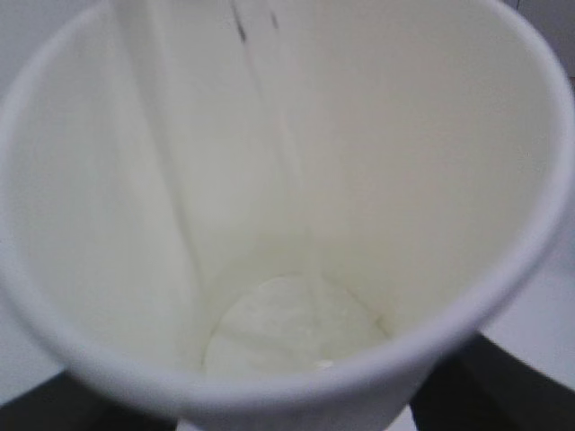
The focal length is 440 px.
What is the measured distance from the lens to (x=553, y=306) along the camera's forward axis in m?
0.294

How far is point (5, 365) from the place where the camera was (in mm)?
312

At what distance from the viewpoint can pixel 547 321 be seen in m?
0.287

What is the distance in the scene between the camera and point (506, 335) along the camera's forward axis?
28.5 centimetres

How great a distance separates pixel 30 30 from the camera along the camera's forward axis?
505 mm

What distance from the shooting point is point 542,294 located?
303 millimetres

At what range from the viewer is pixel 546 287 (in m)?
0.306

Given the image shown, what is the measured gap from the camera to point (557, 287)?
305 millimetres
